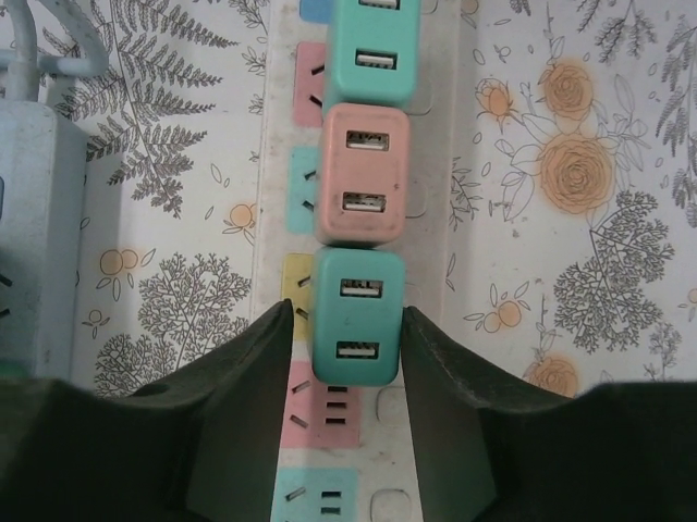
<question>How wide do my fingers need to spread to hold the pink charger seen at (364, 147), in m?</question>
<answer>0.026</answer>
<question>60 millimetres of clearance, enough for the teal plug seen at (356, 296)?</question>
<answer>Yep</answer>
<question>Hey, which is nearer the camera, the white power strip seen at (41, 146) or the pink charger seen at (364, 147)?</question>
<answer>pink charger</answer>
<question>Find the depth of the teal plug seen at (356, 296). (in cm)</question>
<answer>12.7</answer>
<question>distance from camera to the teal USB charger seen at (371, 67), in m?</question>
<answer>0.124</answer>
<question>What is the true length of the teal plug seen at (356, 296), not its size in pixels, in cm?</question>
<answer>4.0</answer>
